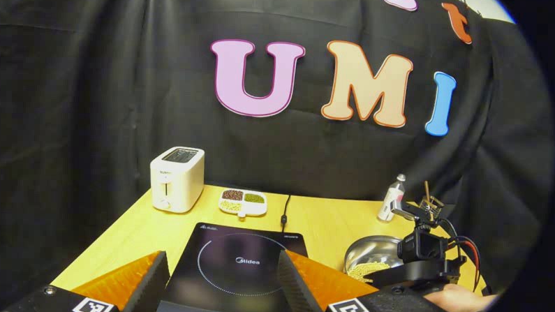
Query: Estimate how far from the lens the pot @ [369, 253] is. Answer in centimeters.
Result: The pot @ [369, 253] sits about 44.7 cm away.
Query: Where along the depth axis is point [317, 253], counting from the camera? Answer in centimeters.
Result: Depth: 51.2 cm.
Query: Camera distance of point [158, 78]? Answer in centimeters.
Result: Approximately 67.8 cm.
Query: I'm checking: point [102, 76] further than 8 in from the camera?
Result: yes
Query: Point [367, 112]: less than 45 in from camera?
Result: yes
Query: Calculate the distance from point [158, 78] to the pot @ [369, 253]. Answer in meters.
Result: Roughly 0.893 m in a straight line.
